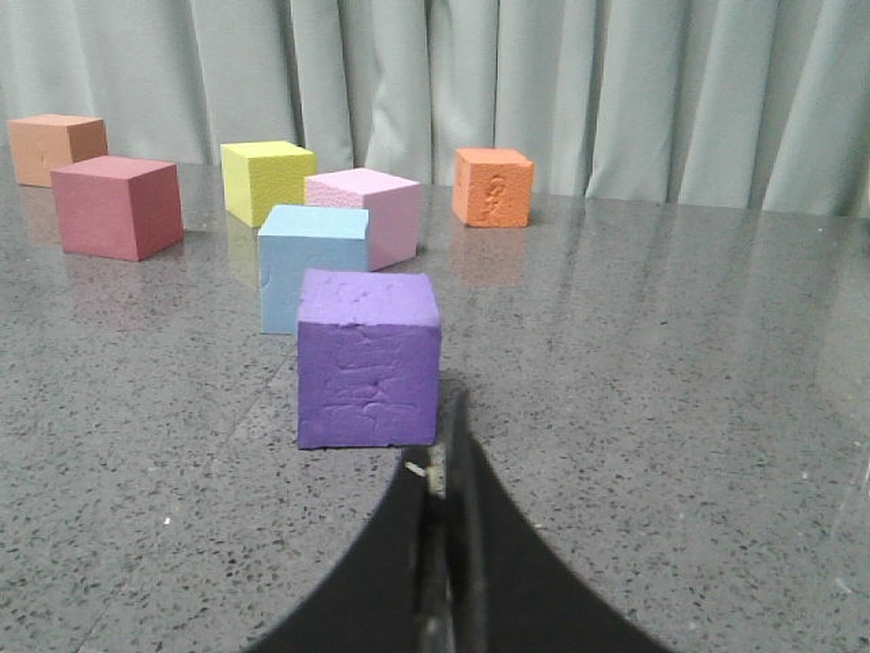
physical length of the purple cube seen at 370,327 (cm) = 7.9
the purple cube seen at 370,327 width, estimated (cm) = 5.6
distance from camera to the purple cube seen at 370,327 (cm) = 26.5
